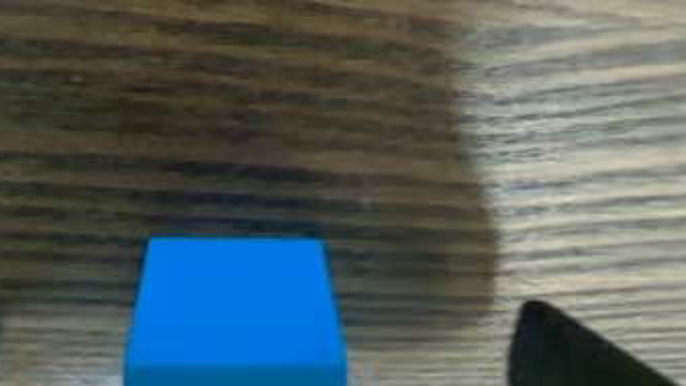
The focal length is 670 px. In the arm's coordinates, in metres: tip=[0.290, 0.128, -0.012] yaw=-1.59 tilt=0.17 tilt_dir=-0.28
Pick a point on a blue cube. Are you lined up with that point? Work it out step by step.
Blue cube: pixel (237, 366)
Spot straight below the gripper: (247, 334)
Offset right in the picture ~ -0.001 m
Offset up in the picture ~ 0.013 m, after correcting for the viewing angle (in raw pixels, the point is below the landing spot)
Picture right, in the arm's axes = (cos(yaw), sin(yaw)) = (cos(-1.59), sin(-1.59)) = (-0.019, -1.000)
Picture up, in the arm's axes = (-sin(yaw), cos(yaw)) = (1.000, -0.019)
Move = offset right * picture right + offset up * picture up = -0.001 * (-0.019, -1.000) + 0.013 * (1.000, -0.019) = (0.013, 0.001) m
Goal = tip + move = (0.290, 0.128) + (0.013, 0.001) = (0.303, 0.129) m
Distance to move = sqrt(0.013**2 + 0.001**2) = 0.013 m
Lined up (within 0.02 m)? 0.013 < 0.02, so yes
